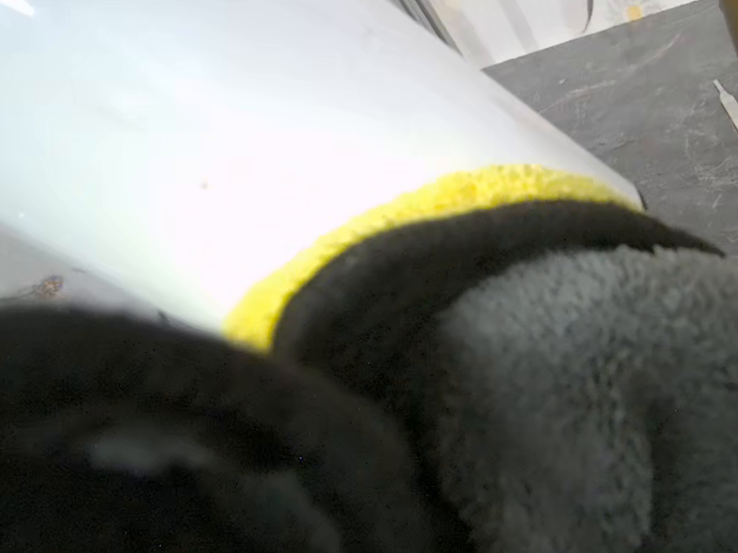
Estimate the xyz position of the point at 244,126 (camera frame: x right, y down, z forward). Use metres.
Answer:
(-0.016, -0.019, 0.079)

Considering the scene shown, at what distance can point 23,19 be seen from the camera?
0.080m

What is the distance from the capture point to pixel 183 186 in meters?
0.081

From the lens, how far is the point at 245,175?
0.078m

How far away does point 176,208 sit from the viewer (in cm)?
8.1

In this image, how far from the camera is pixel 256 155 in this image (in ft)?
0.257

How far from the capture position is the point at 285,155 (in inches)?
3.04

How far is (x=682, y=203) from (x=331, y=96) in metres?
0.357

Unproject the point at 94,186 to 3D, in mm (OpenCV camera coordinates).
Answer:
(-36, -12, 85)

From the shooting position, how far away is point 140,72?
0.266ft

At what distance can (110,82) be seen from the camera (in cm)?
8.1

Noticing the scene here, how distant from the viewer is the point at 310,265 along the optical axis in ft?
0.228

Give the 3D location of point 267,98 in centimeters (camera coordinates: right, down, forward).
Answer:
(-1.3, -2.3, 8.0)
